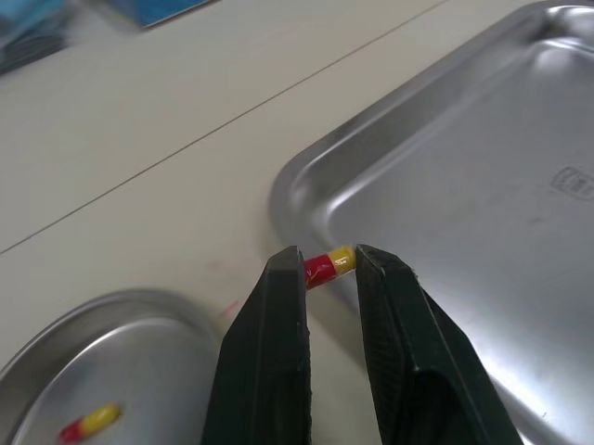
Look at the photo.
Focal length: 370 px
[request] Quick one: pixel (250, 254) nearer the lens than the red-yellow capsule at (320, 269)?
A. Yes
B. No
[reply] B
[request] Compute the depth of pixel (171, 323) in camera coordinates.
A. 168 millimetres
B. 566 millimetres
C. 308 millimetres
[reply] A
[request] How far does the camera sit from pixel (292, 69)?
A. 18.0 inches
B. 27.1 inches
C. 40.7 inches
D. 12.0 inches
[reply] D
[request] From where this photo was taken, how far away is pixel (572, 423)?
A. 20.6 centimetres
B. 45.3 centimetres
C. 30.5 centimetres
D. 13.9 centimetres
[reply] D
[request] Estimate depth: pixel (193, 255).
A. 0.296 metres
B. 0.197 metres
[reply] B
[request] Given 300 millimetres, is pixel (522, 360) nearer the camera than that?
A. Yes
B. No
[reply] A
